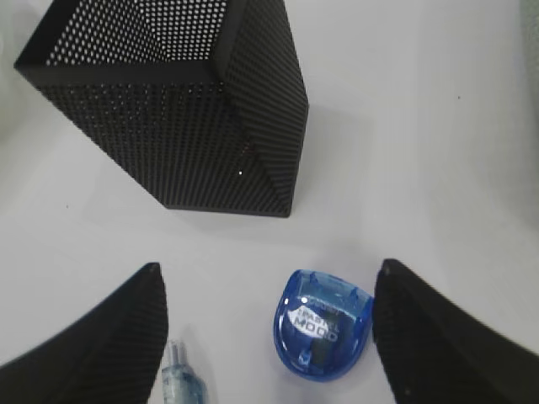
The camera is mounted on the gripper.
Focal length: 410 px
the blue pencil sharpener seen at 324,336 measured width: 3.8 centimeters.
